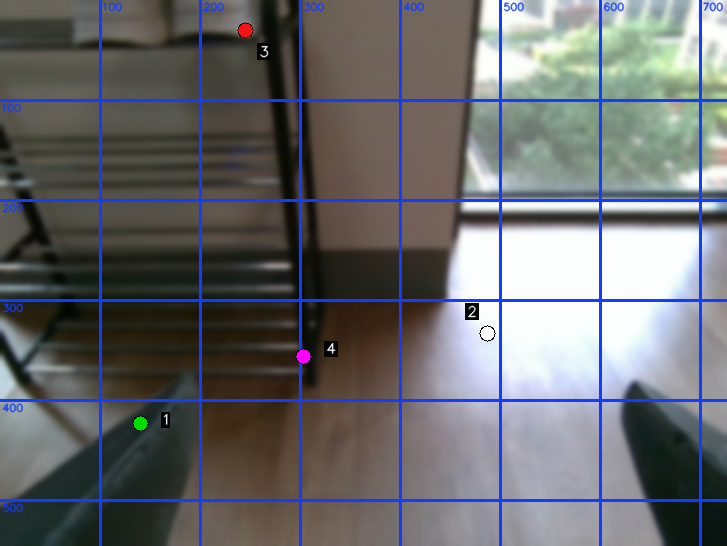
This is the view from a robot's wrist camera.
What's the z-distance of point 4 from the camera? About 77.4 cm.
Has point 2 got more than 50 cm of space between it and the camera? Yes.
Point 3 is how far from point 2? About 63.0 cm.
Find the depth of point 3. About 52.4 cm.
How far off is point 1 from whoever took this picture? About 8.1 cm.
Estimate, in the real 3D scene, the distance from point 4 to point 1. About 70.3 cm.
